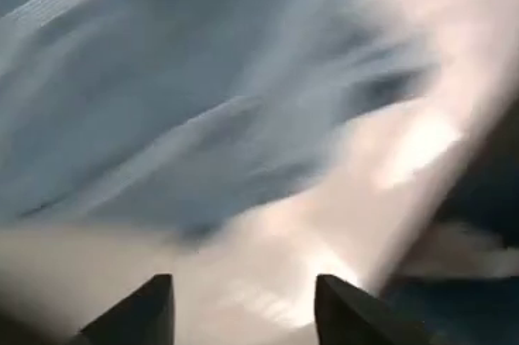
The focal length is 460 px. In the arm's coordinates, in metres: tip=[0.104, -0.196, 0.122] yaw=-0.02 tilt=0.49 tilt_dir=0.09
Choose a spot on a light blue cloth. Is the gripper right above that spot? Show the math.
Light blue cloth: at (147, 38)
Where the gripper would land: (99, 190)
Gap right in the image ≈ 0.026 m
Gap up in the image ≈ 0.069 m
Image right, in the arm's axes = (cos(yaw), sin(yaw)) = (cos(-0.02), sin(-0.02)) = (1.000, -0.020)
Image up, in the arm's axes = (-sin(yaw), cos(yaw)) = (0.020, 1.000)
Move = gap right × image right + gap up × image up = 0.026 × (1.000, -0.020) + 0.069 × (0.020, 1.000) = (0.027, 0.068) m
Goal = tip + move = (0.104, -0.196) + (0.027, 0.068) = (0.131, -0.128) m
Length of the move = √(0.027² + 0.068²) = 0.073 m
Lined up (within 0.02 m)? 0.073 ≥ 0.02, so no
